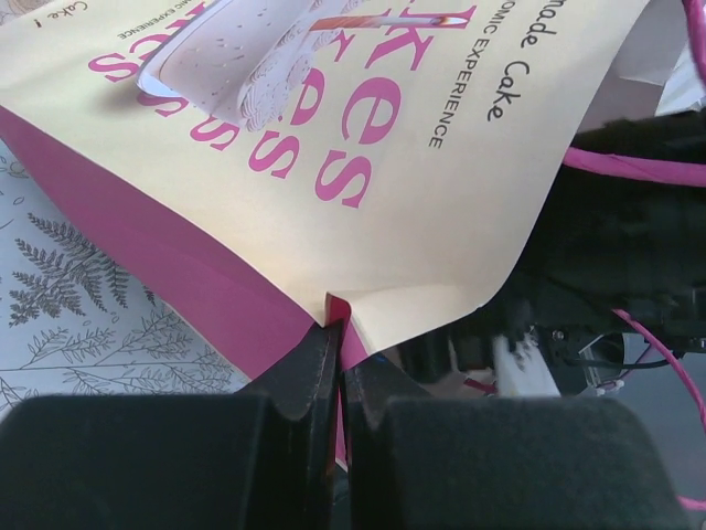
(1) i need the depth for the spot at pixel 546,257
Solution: 6 inches
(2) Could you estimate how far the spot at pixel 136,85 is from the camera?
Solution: 8 inches
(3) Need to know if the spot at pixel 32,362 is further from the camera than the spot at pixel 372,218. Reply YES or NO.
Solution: YES
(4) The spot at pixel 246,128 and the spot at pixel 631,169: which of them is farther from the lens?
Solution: the spot at pixel 246,128
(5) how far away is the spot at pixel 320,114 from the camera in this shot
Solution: 7 inches
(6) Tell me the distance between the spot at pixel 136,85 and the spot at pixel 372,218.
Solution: 5 inches
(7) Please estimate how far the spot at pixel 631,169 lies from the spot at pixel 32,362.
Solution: 13 inches
